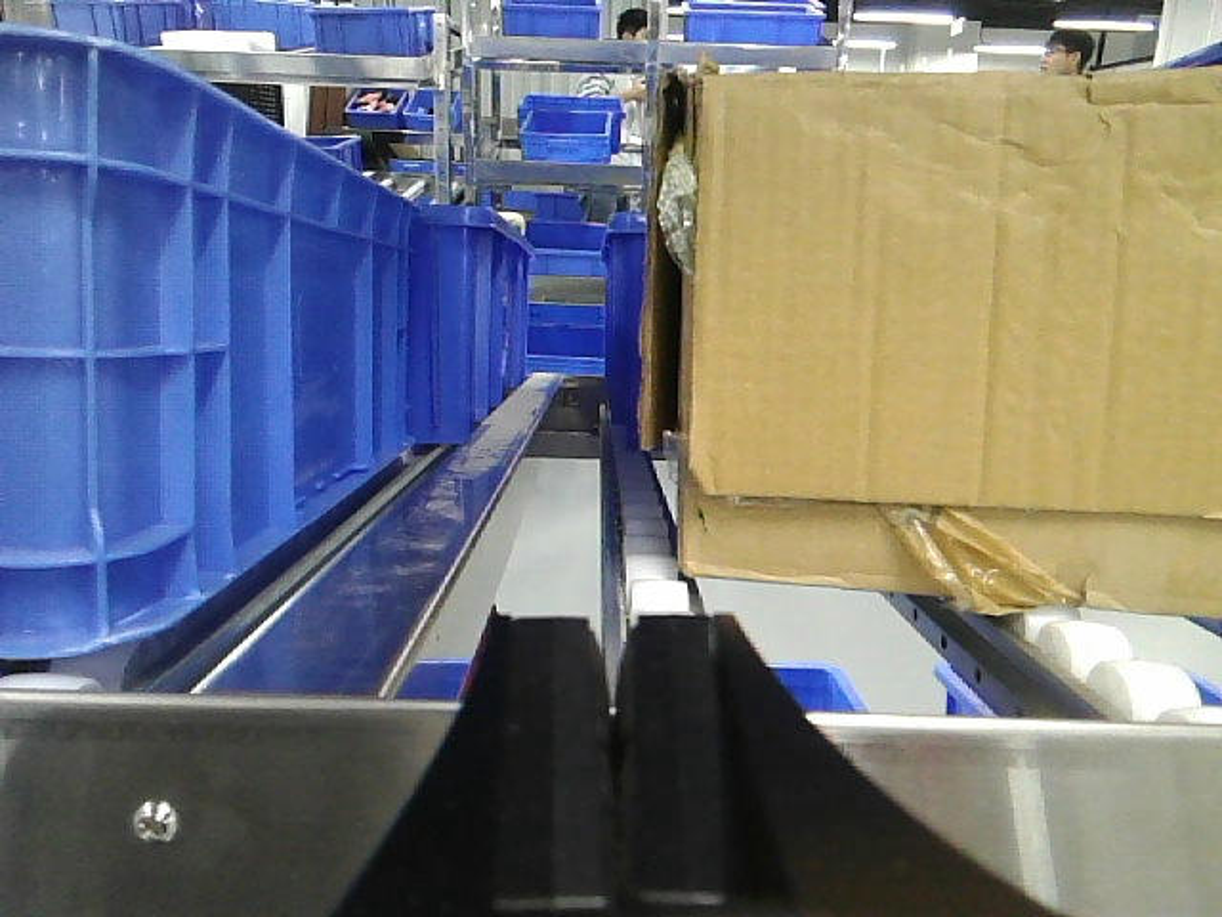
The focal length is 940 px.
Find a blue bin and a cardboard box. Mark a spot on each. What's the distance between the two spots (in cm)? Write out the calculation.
Blue bin: pixel (625, 234), depth ≈ 65.0 cm
Cardboard box: pixel (951, 297), depth ≈ 33.5 cm
Gap in the image plane ≈ 14.3 cm
Depth gap = 65.0 − 33.5 = 31.5 cm
Total distance = √(gap in the image plane² + depth gap²) = √(14.3² + 31.5²) = 34.6 cm
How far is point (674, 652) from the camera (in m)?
0.103
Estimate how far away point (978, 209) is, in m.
0.332
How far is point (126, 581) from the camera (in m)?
0.264
